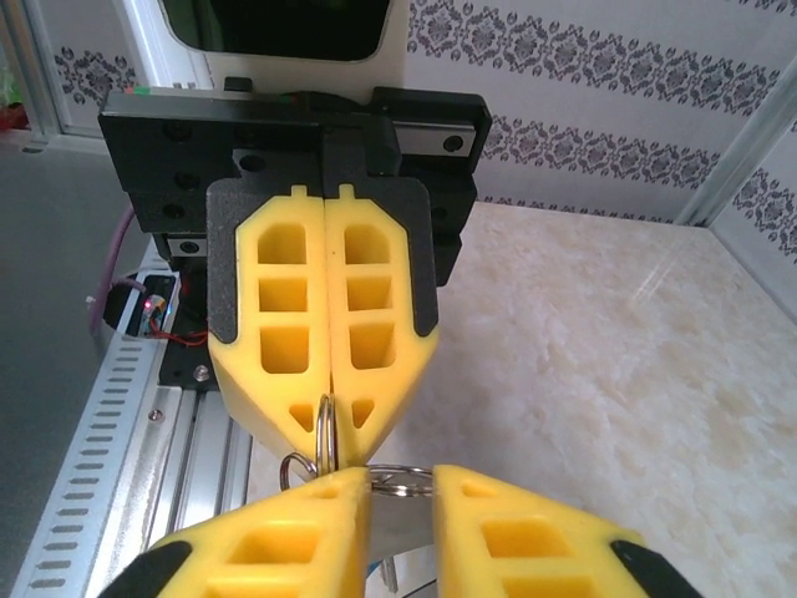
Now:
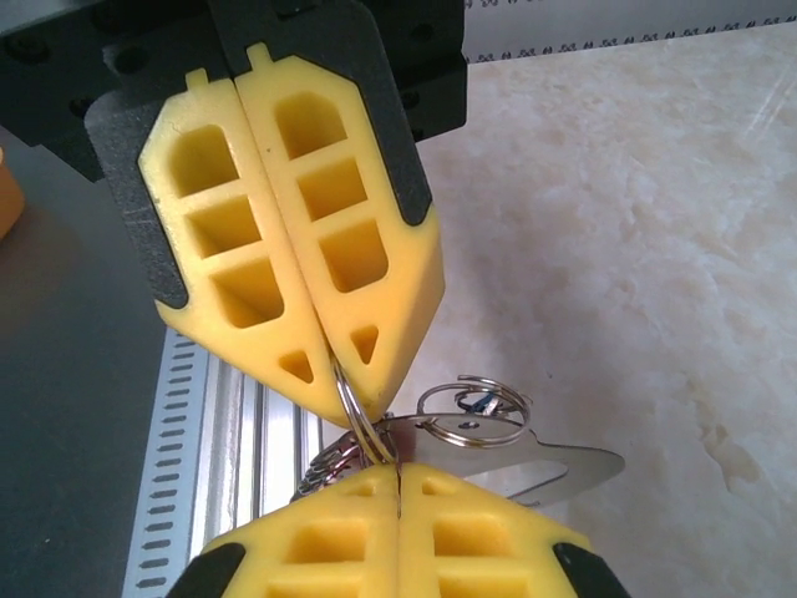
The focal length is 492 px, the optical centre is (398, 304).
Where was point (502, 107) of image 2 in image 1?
hidden
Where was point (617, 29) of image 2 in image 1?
[544, 196]
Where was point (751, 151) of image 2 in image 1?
[640, 317]
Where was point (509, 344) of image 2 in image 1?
[435, 451]
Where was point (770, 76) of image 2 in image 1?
[654, 261]
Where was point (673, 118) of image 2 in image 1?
[583, 278]
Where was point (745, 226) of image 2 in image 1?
[633, 377]
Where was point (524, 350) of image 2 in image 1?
[447, 458]
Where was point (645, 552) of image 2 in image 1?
out of view
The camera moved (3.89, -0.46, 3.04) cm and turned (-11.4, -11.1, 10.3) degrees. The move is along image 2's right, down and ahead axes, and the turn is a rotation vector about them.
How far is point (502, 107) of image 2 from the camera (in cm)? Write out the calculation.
In image 1: hidden, so can't triangulate
Depth by eye ≈ 56.3 cm
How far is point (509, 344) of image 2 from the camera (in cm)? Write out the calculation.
In image 1: (435, 451)
Lens distortion: small
Corrected for the turn = (435, 451) rotated by (11.4, 11.1, -10.3) degrees = (547, 335)
Disparity in x = 547 - 509 = 38 px
Pixels from centre = 547 - 398 = 149 px
Depth = (focal length · move right - pixels from centre · move ahead) / disparity = (492 · 3.89 - 149 · 3.04) / 38 = (1913.88 - 452.96) / 38 = 1460.92 / 38 = 38.4 cm
